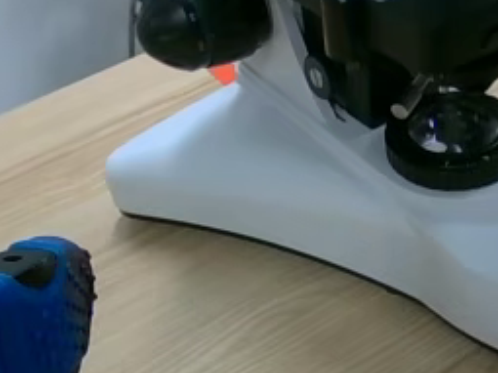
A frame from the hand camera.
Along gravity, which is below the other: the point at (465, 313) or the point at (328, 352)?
the point at (328, 352)

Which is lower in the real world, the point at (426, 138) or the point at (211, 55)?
the point at (426, 138)

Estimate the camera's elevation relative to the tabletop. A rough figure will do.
around 299 mm

